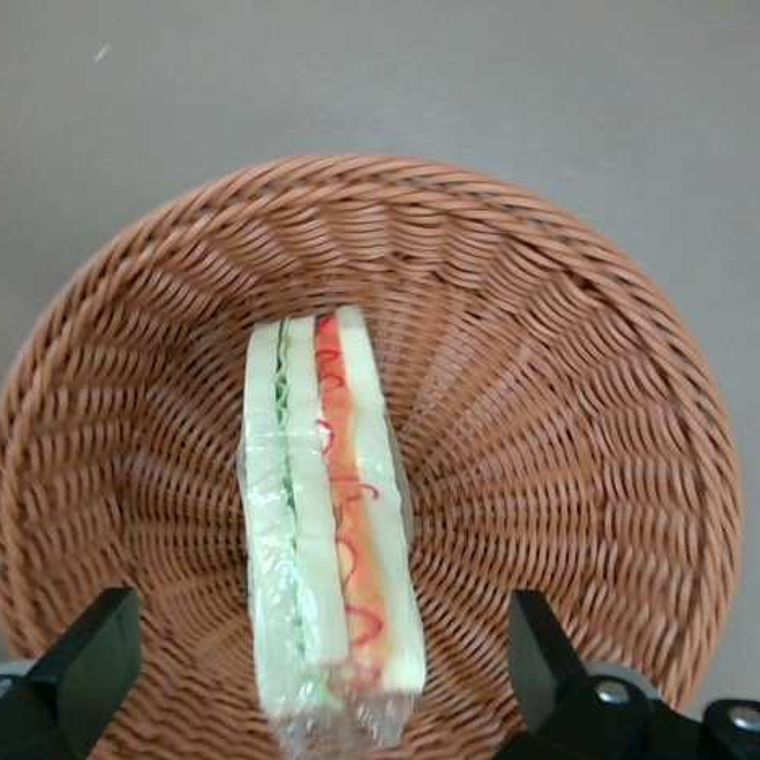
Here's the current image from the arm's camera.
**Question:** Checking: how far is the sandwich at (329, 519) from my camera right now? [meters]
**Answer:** 0.197

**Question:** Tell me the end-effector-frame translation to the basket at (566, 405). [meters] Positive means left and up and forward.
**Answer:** [-0.097, 0.029, 0.119]

